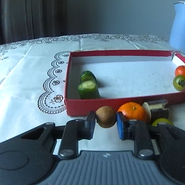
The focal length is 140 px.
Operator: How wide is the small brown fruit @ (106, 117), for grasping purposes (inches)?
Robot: ~0.8 inches
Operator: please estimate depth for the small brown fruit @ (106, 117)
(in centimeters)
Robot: ~13.4 centimeters
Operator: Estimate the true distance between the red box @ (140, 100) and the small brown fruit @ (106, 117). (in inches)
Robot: ~3.1 inches
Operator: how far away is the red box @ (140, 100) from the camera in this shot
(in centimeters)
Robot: ~19.3 centimeters
